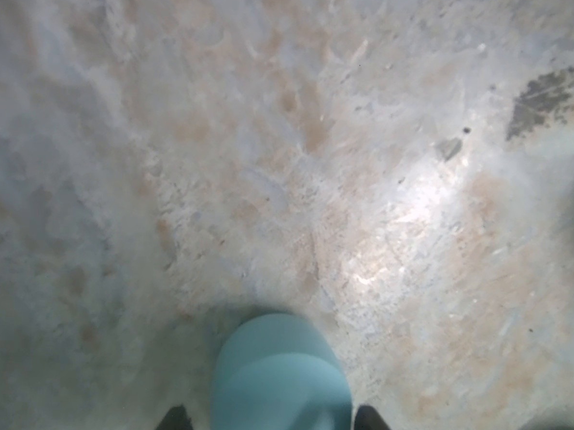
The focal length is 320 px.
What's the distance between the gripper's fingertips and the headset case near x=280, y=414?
14 mm.

